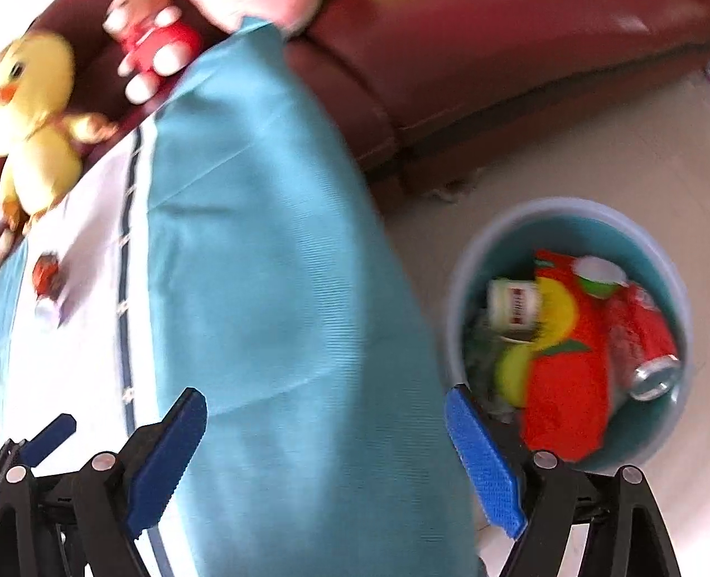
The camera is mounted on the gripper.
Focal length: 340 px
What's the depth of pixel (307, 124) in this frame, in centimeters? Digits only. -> 26.5
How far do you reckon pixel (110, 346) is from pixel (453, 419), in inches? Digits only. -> 12.4
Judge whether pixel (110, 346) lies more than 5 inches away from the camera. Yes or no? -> yes
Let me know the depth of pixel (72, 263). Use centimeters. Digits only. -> 35.3
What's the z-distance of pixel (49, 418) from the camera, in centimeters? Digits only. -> 26.5
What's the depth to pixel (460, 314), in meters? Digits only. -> 0.251
